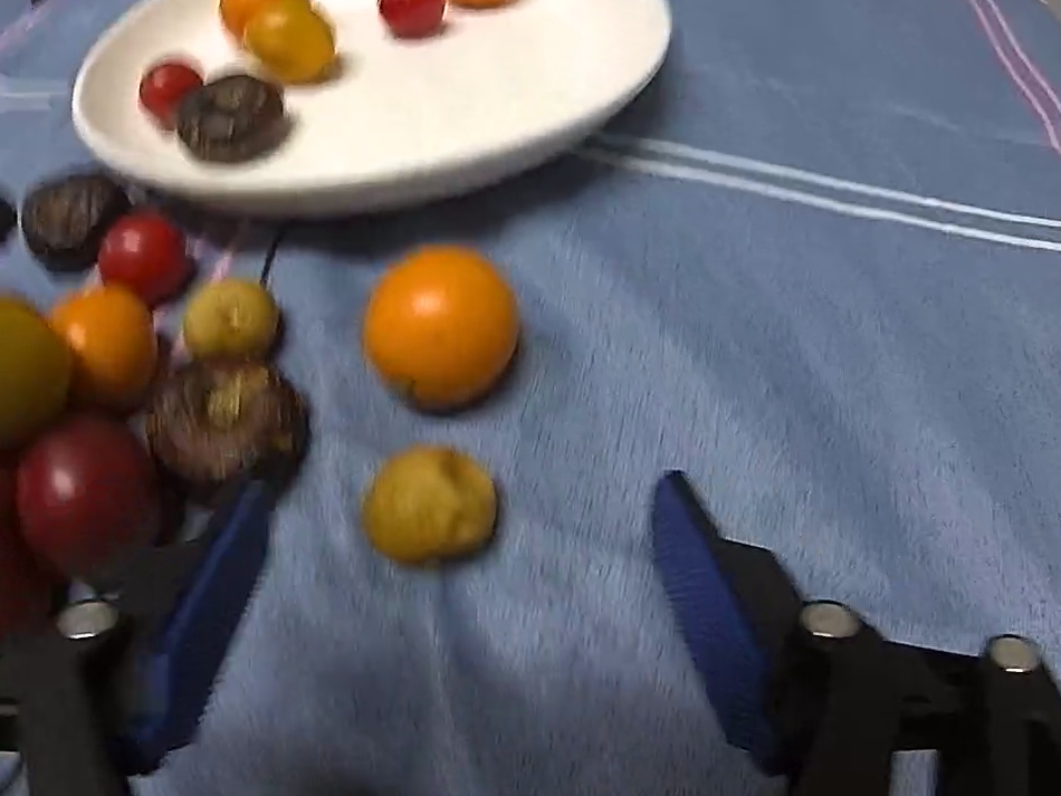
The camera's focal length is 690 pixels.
**Question:** What's the grasp width for the small orange fruit at pixel (442, 319)? Give it in inches. Format: JSON
**Answer:** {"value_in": 1.5}

**Question:** Farther one, the blue cloth at pixel (877, 275) or the small orange fruit at pixel (442, 319)? Format: JSON
**Answer:** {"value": "blue cloth"}

**Question:** distance the dark wrinkled fruit at pixel (231, 118) and the small orange fruit at pixel (442, 319)
Give it in inches. Format: JSON
**Answer:** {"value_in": 5.2}

